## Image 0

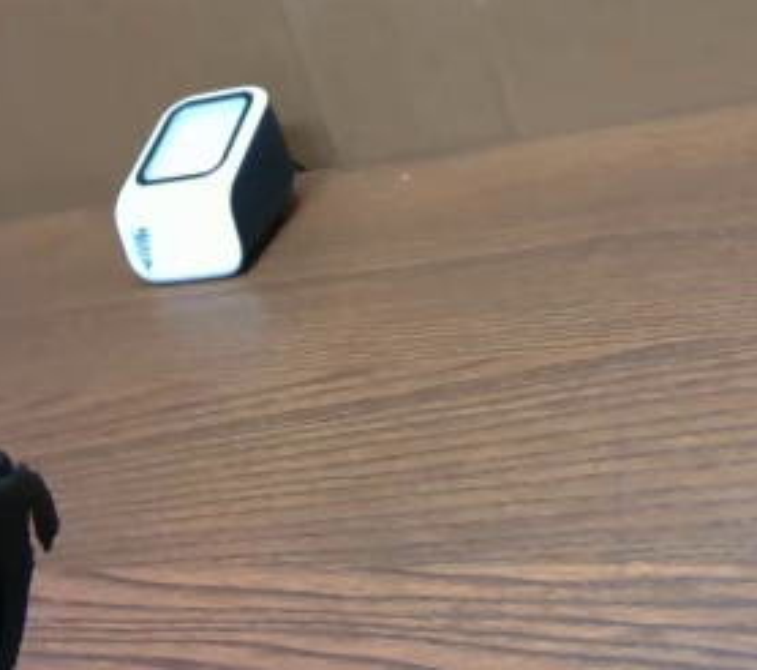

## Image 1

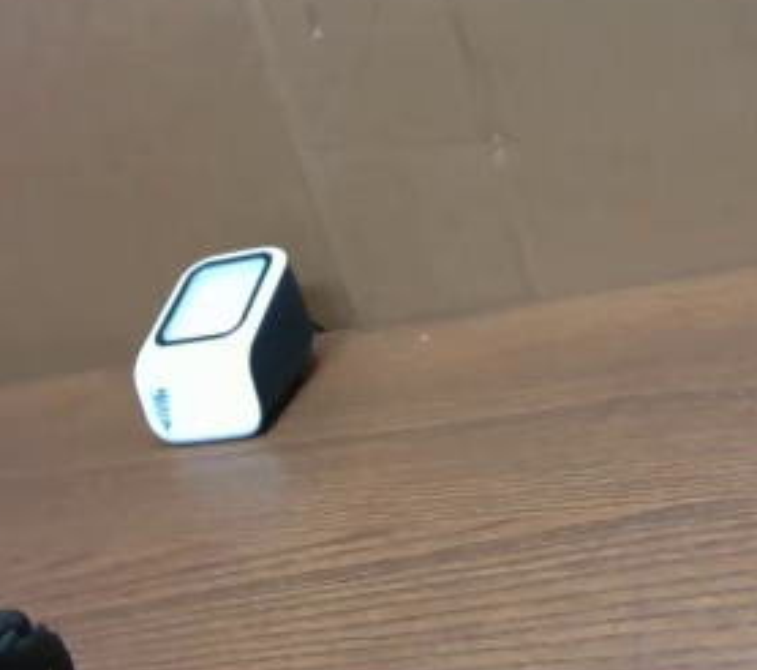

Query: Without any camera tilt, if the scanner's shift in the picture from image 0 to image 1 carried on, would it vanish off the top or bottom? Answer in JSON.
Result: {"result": "bottom"}
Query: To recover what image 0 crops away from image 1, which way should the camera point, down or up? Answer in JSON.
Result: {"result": "up"}
